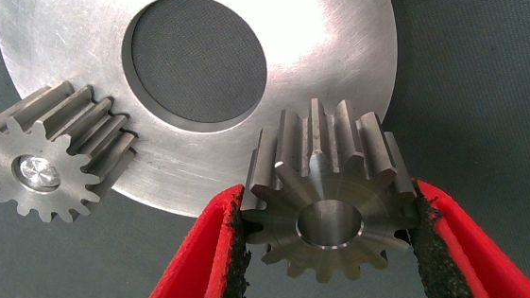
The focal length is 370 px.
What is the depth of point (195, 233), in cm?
7.6
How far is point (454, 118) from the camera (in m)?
0.135
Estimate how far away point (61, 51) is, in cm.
12.3
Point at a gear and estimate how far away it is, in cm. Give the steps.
Pixel: (322, 225)
Opposite edges: (317, 278), (350, 111)
Size in the image = sqrt((350 - 317)^2 + (278 - 111)^2) = 170 px
True size: about 4.4 cm
Depth = focal length * true size / size in the image = 370 * 4.4 / 170 = 9.6 cm
